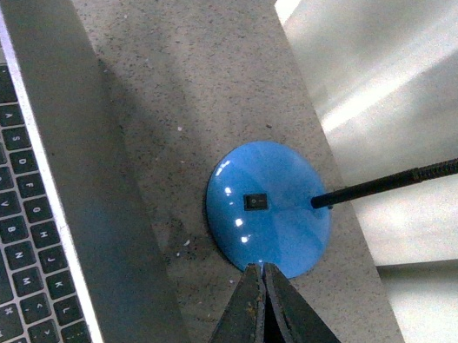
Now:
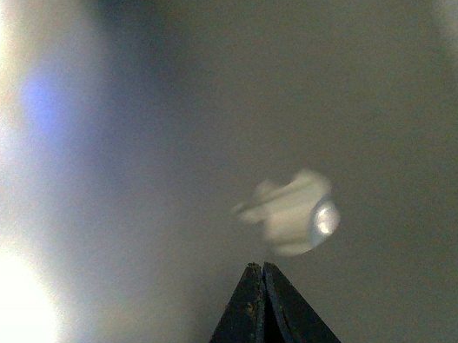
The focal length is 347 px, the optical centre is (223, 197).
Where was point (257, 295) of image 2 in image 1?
on the gripper
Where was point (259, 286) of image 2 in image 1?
on the gripper
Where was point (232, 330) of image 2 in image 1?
on the gripper
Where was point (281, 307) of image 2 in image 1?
on the gripper
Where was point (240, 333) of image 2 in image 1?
on the gripper
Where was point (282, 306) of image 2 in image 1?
on the gripper
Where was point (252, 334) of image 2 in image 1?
on the gripper
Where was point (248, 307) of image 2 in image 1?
on the gripper
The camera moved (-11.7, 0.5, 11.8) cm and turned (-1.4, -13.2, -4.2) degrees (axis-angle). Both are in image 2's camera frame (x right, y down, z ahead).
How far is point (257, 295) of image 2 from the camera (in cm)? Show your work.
Match in image 1: it moves with the camera, so can't triangulate
Estimated depth ≈ 8.2 cm
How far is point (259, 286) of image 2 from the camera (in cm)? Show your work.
Match in image 1: it moves with the camera, so can't triangulate
Estimated depth ≈ 8.6 cm
